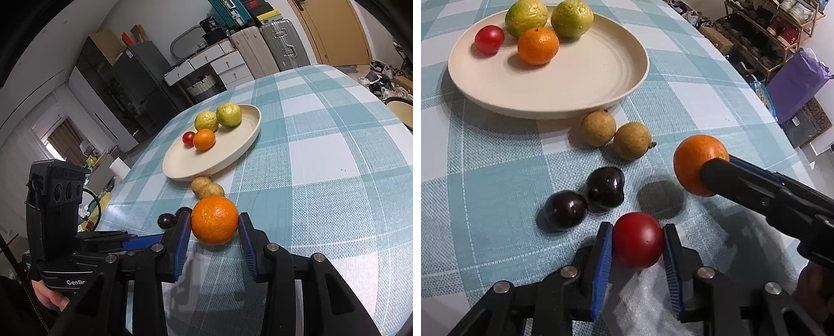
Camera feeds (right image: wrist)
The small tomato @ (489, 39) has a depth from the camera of 15.8 cm.
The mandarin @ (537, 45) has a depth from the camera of 16.4 cm.
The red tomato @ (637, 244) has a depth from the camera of 10.9 cm.
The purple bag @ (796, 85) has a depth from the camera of 102.2 cm.
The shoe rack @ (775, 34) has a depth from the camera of 104.8 cm.
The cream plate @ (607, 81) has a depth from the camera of 20.3 cm.
